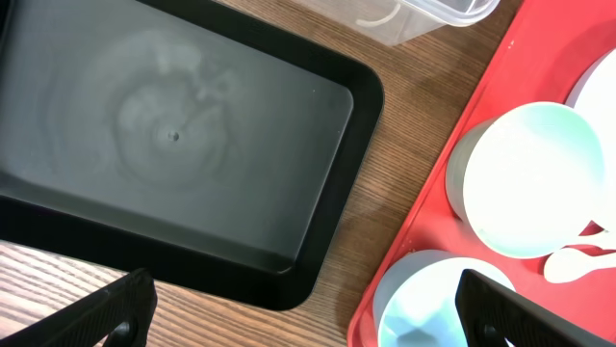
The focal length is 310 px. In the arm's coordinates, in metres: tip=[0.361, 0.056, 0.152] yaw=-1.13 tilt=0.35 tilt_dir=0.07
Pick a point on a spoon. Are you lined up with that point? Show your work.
Spoon: pixel (570, 263)
Where the gripper would land: (281, 189)
Error right in the image ≈ 0.276 m
Error up in the image ≈ -0.074 m
Image right, in the arm's axes = (cos(yaw), sin(yaw)) = (cos(-1.13), sin(-1.13)) = (0.427, -0.904)
Image up, in the arm's axes = (-sin(yaw), cos(yaw)) = (0.904, 0.427)
Move = error right × image right + error up × image up = 0.276 × (0.427, -0.904) + (-0.074) × (0.904, 0.427) = (0.051, -0.281) m
New position = tip + move = (0.361, 0.056) + (0.051, -0.281) = (0.412, -0.225) m
Length of the move = √(0.051² + (-0.281)²) = 0.286 m
Lined up (within 0.02 m)? 0.286 ≥ 0.02, so no
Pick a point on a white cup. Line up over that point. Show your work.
White cup: pixel (526, 170)
Where the gripper would land: (281, 189)
Error right in the image ≈ 0.219 m
Error up in the image ≈ 0.017 m
Image right, in the arm's axes = (cos(yaw), sin(yaw)) = (cos(-1.13), sin(-1.13)) = (0.427, -0.904)
Image up, in the arm's axes = (-sin(yaw), cos(yaw)) = (0.904, 0.427)
Move = error right × image right + error up × image up = 0.219 × (0.427, -0.904) + 0.017 × (0.904, 0.427) = (0.109, -0.191) m
New position = tip + move = (0.361, 0.056) + (0.109, -0.191) = (0.470, -0.135) m
Length of the move = √(0.109² + (-0.191)²) = 0.220 m
Lined up before the move (within 0.02 m)? 0.220 ≥ 0.02, so no
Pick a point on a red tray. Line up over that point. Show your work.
Red tray: pixel (561, 34)
Where the gripper would land: (281, 189)
Error right in the image ≈ 0.242 m
Error up in the image ≈ 0.135 m
Image right, in the arm's axes = (cos(yaw), sin(yaw)) = (cos(-1.13), sin(-1.13)) = (0.427, -0.904)
Image up, in the arm's axes = (-sin(yaw), cos(yaw)) = (0.904, 0.427)
Move = error right × image right + error up × image up = 0.242 × (0.427, -0.904) + 0.135 × (0.904, 0.427) = (0.225, -0.161) m
New position = tip + move = (0.361, 0.056) + (0.225, -0.161) = (0.586, -0.105) m
Length of the move = √(0.225² + (-0.161)²) = 0.277 m
Lined up before the move (within 0.02 m)? 0.277 ≥ 0.02, so no
